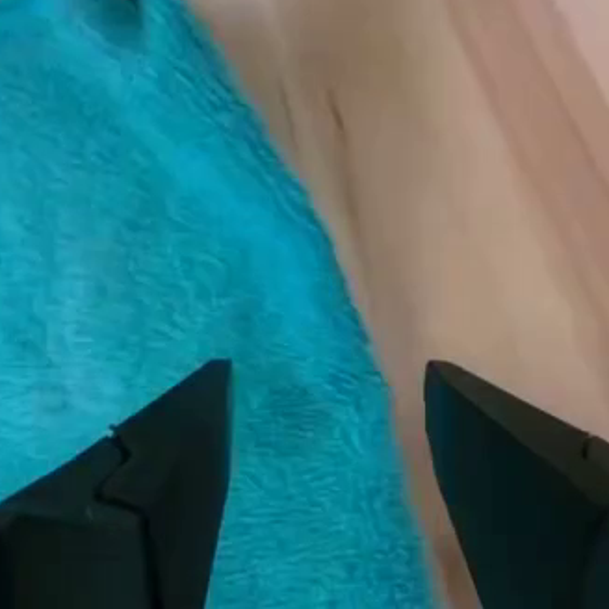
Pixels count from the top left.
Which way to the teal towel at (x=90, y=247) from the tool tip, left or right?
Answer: Left!
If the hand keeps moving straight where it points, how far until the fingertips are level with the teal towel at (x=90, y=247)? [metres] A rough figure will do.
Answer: That'd be 0.06 m.
